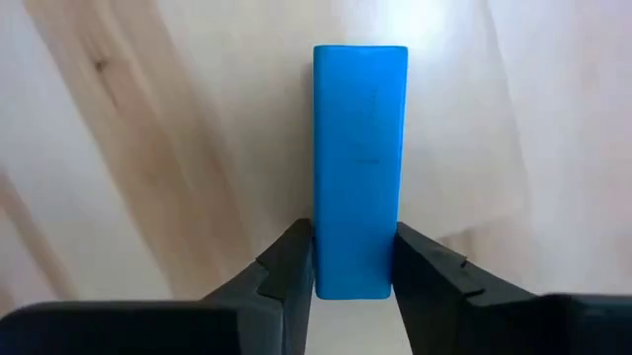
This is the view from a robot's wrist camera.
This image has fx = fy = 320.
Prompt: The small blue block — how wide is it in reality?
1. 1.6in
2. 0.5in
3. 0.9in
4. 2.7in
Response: 3

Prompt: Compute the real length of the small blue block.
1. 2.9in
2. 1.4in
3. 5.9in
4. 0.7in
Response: 1

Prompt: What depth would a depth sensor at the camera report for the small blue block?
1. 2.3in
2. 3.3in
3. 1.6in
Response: 2

